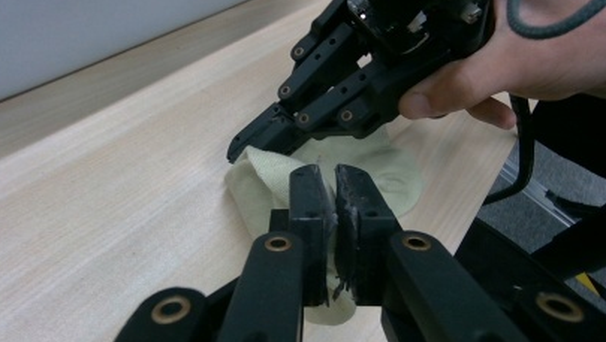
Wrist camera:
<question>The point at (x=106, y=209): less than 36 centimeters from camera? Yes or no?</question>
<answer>Yes.</answer>
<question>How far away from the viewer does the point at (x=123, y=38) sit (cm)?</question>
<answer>20.0 centimeters.</answer>
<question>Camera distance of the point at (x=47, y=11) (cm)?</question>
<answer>15.3 centimeters.</answer>
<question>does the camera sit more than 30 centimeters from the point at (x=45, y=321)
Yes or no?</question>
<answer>No.</answer>
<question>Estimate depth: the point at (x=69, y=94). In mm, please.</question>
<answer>187 millimeters.</answer>
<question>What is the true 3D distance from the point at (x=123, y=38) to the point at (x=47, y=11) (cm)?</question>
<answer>4.8 centimeters.</answer>
